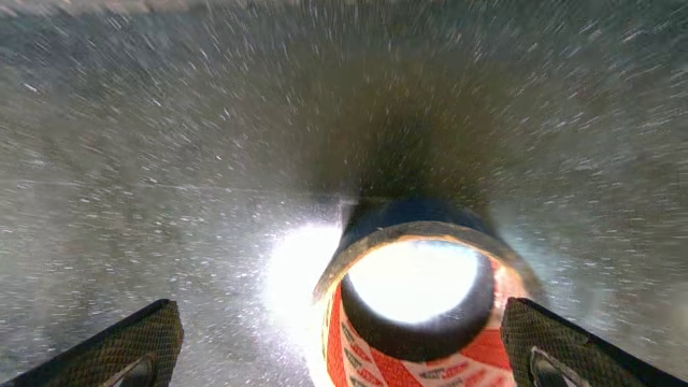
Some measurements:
Current distance from fingertips to the tape roll seen at (421, 296)? No need to be exact. Tell me briefly.
Answer: The gap between the jaw tips and the tape roll seen at (421, 296) is about 9cm.
